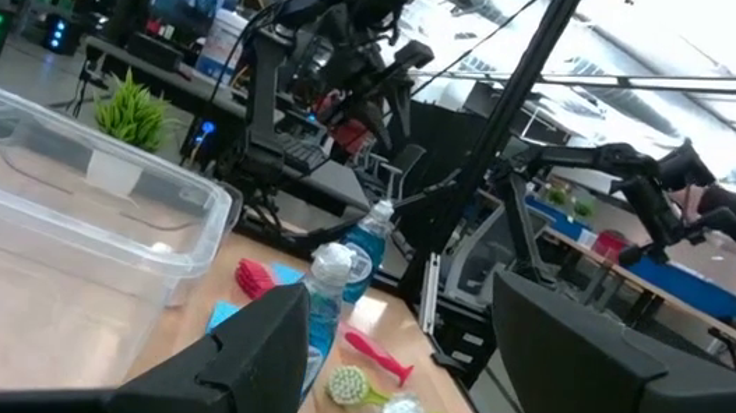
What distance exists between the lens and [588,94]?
16.573 feet

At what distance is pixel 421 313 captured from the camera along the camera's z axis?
0.787 meters

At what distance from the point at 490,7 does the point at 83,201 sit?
5.160m

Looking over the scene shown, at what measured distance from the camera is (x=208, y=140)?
41.93 inches

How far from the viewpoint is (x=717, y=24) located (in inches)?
161.81

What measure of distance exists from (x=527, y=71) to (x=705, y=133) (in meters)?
5.409

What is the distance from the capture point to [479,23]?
499.3 cm

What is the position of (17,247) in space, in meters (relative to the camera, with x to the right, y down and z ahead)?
(-0.174, 0.020, 0.217)

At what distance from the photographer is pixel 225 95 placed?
3.907 feet

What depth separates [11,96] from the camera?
13.66 inches

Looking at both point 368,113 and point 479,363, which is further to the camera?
point 479,363

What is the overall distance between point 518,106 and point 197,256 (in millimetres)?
703

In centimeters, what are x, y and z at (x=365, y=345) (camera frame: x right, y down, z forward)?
(-0.4, 17.2, 55.8)

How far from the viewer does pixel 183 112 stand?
109.8 centimetres

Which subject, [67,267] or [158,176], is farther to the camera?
[158,176]

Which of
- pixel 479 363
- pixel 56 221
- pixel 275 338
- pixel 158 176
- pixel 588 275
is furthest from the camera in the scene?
pixel 588 275

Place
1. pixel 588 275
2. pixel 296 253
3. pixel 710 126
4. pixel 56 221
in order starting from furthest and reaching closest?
1. pixel 710 126
2. pixel 588 275
3. pixel 296 253
4. pixel 56 221

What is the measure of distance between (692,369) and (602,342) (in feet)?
0.037

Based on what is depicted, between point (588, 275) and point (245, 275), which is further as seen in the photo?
point (588, 275)

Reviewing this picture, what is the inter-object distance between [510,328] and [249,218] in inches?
29.13

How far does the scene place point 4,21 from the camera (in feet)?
12.630

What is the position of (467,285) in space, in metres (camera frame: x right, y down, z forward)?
(0.618, 0.494, 2.852)

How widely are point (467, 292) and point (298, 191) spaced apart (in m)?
1.905
